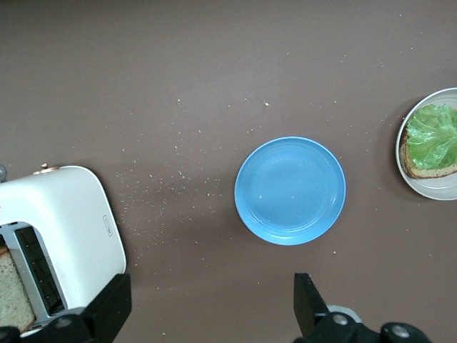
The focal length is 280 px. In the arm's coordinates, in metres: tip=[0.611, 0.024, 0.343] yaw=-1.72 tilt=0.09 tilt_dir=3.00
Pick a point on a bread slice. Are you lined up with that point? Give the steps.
Bread slice: at (16, 311)
Where the gripper would land: (225, 174)
Gap right in the picture ≈ -0.269 m
Gap up in the picture ≈ -0.140 m
Picture right, in the arm's axes = (cos(yaw), sin(yaw)) = (cos(-1.72), sin(-1.72)) = (-0.149, -0.989)
Picture up, in the arm's axes = (-sin(yaw), cos(yaw)) = (0.989, -0.149)
Move = gap right · picture right + gap up · picture up = -0.269 · (-0.149, -0.989) + (-0.140) · (0.989, -0.149) = (-0.098, 0.287) m
Target = tip + move = (0.611, 0.024) + (-0.098, 0.287) = (0.513, 0.311) m
Distance to move = √((-0.098)² + 0.287²) = 0.303 m
Lined up (within 0.02 m)? 0.303 ≥ 0.02, so no
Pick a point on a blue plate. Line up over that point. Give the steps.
Blue plate: at (290, 184)
Where the gripper would land: (225, 174)
Gap right in the picture ≈ 0.120 m
Gap up in the picture ≈ -0.019 m
Picture right, in the arm's axes = (cos(yaw), sin(yaw)) = (cos(-1.72), sin(-1.72)) = (-0.149, -0.989)
Picture up, in the arm's axes = (-sin(yaw), cos(yaw)) = (0.989, -0.149)
Move = gap right · picture right + gap up · picture up = 0.120 · (-0.149, -0.989) + (-0.019) · (0.989, -0.149) = (-0.037, -0.116) m
Target = tip + move = (0.611, 0.024) + (-0.037, -0.116) = (0.574, -0.092) m
Distance to move = √((-0.037)² + (-0.116)²) = 0.122 m
Lined up to begin with (within 0.02 m)? 0.122 ≥ 0.02, so no
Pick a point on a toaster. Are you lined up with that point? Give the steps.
Toaster: at (59, 232)
Where the gripper would land: (225, 174)
Gap right in the picture ≈ -0.216 m
Gap up in the picture ≈ -0.044 m
Picture right, in the arm's axes = (cos(yaw), sin(yaw)) = (cos(-1.72), sin(-1.72)) = (-0.149, -0.989)
Picture up, in the arm's axes = (-sin(yaw), cos(yaw)) = (0.989, -0.149)
Move = gap right · picture right + gap up · picture up = -0.216 · (-0.149, -0.989) + (-0.044) · (0.989, -0.149) = (-0.011, 0.220) m
Target = tip + move = (0.611, 0.024) + (-0.011, 0.220) = (0.600, 0.244) m
Distance to move = √((-0.011)² + 0.220²) = 0.220 m
Lined up (within 0.02 m)? 0.220 ≥ 0.02, so no
